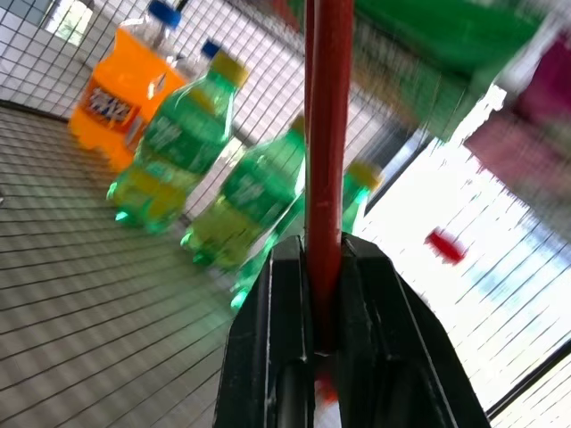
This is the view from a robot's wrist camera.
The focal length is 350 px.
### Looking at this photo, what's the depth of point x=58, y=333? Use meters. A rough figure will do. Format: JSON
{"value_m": 0.18}

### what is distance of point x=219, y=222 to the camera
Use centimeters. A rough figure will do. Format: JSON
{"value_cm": 31}

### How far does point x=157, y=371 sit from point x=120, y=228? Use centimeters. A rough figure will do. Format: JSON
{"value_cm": 14}

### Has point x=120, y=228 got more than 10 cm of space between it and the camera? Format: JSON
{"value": true}

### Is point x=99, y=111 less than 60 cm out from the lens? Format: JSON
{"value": true}

